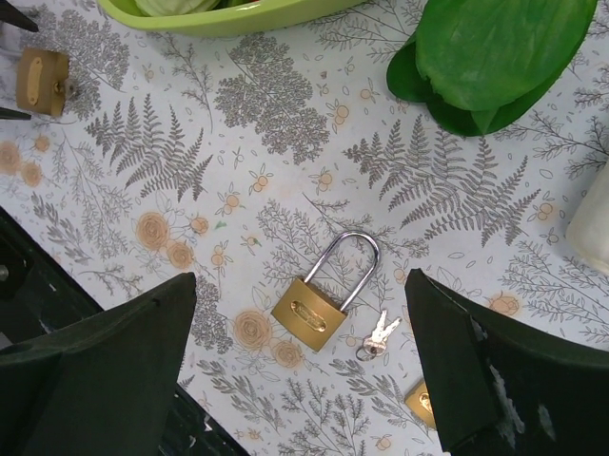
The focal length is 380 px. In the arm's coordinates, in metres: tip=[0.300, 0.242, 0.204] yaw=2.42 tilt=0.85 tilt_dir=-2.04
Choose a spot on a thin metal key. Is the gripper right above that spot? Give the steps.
Thin metal key: pixel (375, 344)
Going straight down, the gripper lands at: (363, 242)
Gap right in the picture ≈ 0.013 m
Gap up in the picture ≈ -0.091 m
Picture right, in the arm's axes = (cos(yaw), sin(yaw)) = (cos(2.42), sin(2.42)) = (-0.751, 0.661)
Picture up, in the arm's axes = (-sin(yaw), cos(yaw)) = (-0.661, -0.751)
Move = gap right * picture right + gap up * picture up = 0.013 * (-0.751, 0.661) + (-0.091) * (-0.661, -0.751) = (0.050, 0.077) m
Goal = tip + move = (0.300, 0.242) + (0.050, 0.077) = (0.350, 0.319) m
Distance to move = sqrt(0.050^2 + 0.077^2) = 0.092 m
Lined up (within 0.02 m)? 0.092 >= 0.02, so no
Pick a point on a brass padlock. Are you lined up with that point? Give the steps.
Brass padlock: pixel (305, 311)
Going straight down, the gripper lands at: (363, 242)
Gap right in the picture ≈ -0.048 m
Gap up in the picture ≈ -0.062 m
Picture right, in the arm's axes = (cos(yaw), sin(yaw)) = (cos(2.42), sin(2.42)) = (-0.751, 0.661)
Picture up, in the arm's axes = (-sin(yaw), cos(yaw)) = (-0.661, -0.751)
Move = gap right * picture right + gap up * picture up = -0.048 * (-0.751, 0.661) + (-0.062) * (-0.661, -0.751) = (0.077, 0.015) m
Goal = tip + move = (0.300, 0.242) + (0.077, 0.015) = (0.377, 0.257) m
Distance to move = sqrt(0.077^2 + 0.015^2) = 0.078 m
Lined up (within 0.02 m)? 0.078 >= 0.02, so no
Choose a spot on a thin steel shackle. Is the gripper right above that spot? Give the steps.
Thin steel shackle: pixel (345, 235)
Going straight down, the gripper lands at: (363, 242)
Gap right in the picture ≈ -0.014 m
Gap up in the picture ≈ 0.007 m
Picture right, in the arm's axes = (cos(yaw), sin(yaw)) = (cos(2.42), sin(2.42)) = (-0.751, 0.661)
Picture up, in the arm's axes = (-sin(yaw), cos(yaw)) = (-0.661, -0.751)
Move = gap right * picture right + gap up * picture up = -0.014 * (-0.751, 0.661) + 0.007 * (-0.661, -0.751) = (0.006, -0.015) m
Goal = tip + move = (0.300, 0.242) + (0.006, -0.015) = (0.306, 0.227) m
Distance to move = sqrt(0.006^2 + (-0.015)^2) = 0.016 m
Lined up (within 0.02 m)? 0.016 < 0.02, so yes
